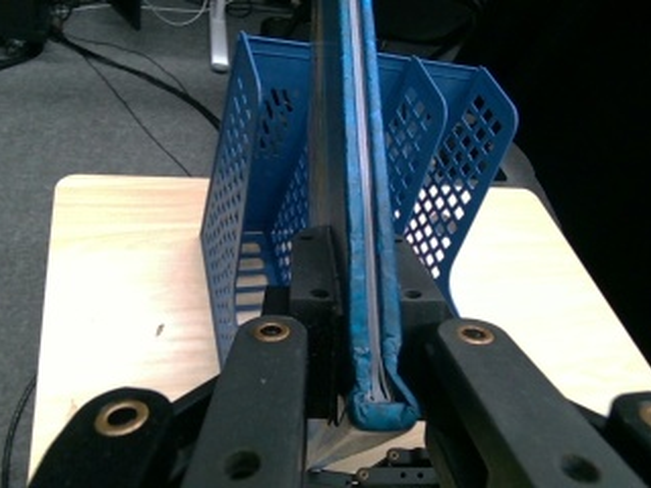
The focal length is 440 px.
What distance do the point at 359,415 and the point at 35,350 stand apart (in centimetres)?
111.9

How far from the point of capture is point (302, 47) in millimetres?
377

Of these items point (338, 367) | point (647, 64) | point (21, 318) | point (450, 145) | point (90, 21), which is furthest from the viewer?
point (90, 21)

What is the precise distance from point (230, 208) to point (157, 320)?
0.536ft

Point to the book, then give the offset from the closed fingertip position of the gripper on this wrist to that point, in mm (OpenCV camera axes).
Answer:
(367, 204), offset (2, -15, -27)

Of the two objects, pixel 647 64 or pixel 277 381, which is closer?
pixel 277 381

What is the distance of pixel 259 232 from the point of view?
0.579 m

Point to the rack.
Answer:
[247, 204]

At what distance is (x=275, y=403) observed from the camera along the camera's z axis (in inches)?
2.28

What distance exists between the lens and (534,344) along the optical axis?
24.52 inches

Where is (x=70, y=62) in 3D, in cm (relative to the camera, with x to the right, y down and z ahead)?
(-90.4, -64.5, 152.4)

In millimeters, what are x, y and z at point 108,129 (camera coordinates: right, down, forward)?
(-701, -372, 1402)

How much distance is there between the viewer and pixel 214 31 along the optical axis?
1838 millimetres

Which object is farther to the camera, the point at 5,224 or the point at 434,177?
the point at 5,224

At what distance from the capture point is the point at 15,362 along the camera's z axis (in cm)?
93.1

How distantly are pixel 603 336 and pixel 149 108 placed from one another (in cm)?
146.2

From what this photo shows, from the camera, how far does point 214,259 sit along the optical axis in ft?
1.578

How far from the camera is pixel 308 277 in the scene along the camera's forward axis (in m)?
0.089

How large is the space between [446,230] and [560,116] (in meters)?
1.470
